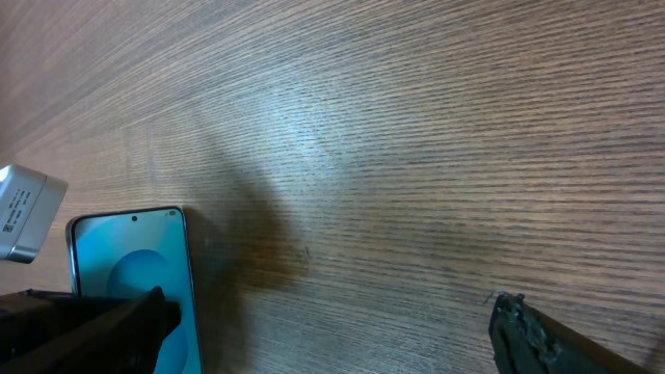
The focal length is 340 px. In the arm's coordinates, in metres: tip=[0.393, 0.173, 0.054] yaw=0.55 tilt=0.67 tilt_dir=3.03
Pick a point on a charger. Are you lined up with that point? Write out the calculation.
Charger: pixel (33, 191)
Where the gripper would land if lowered straight down: (408, 260)
Offset right in the picture ~ -0.150 m
Offset up in the picture ~ 0.030 m
Picture right, in the arm's axes = (cos(yaw), sin(yaw)) = (cos(0.55), sin(0.55)) = (0.853, 0.523)
Picture up, in the arm's axes = (-sin(yaw), cos(yaw)) = (-0.523, 0.853)
Move = offset right * picture right + offset up * picture up = -0.150 * (0.853, 0.523) + 0.030 * (-0.523, 0.853) = (-0.144, -0.053) m
Target = tip + move = (0.393, 0.173) + (-0.144, -0.053) = (0.249, 0.120) m
Length of the move = sqrt((-0.144)**2 + (-0.053)**2) = 0.153 m
Lined up (within 0.02 m)? 0.153 >= 0.02, so no
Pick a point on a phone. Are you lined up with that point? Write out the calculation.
Phone: pixel (128, 244)
Where the gripper would land if lowered straight down: (408, 260)
Offset right in the picture ~ -0.134 m
Offset up in the picture ~ 0.000 m
Picture right, in the arm's axes = (cos(yaw), sin(yaw)) = (cos(0.55), sin(0.55)) = (0.853, 0.523)
Picture up, in the arm's axes = (-sin(yaw), cos(yaw)) = (-0.523, 0.853)
Move = offset right * picture right + offset up * picture up = -0.134 * (0.853, 0.523) + 0.000 * (-0.523, 0.853) = (-0.114, -0.070) m
Target = tip + move = (0.393, 0.173) + (-0.114, -0.070) = (0.279, 0.103) m
Length of the move = sqrt((-0.114)**2 + (-0.070)**2) = 0.134 m
Lined up (within 0.02 m)? 0.134 >= 0.02, so no
